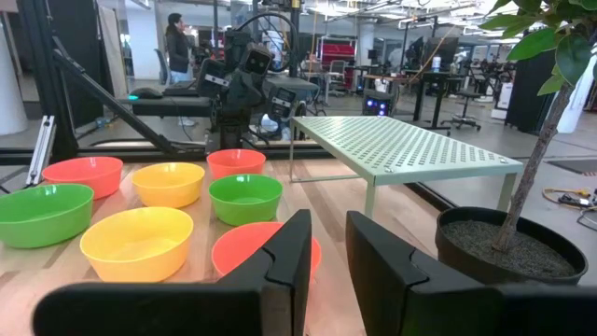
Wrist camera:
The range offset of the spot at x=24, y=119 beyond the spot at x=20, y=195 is 311.7 cm.
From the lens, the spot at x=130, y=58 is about 405.8 cm away.
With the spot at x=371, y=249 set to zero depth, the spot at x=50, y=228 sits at 29.8 cm.
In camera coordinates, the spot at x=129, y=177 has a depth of 61.3 cm.
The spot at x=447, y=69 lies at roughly 382.9 cm from the camera.
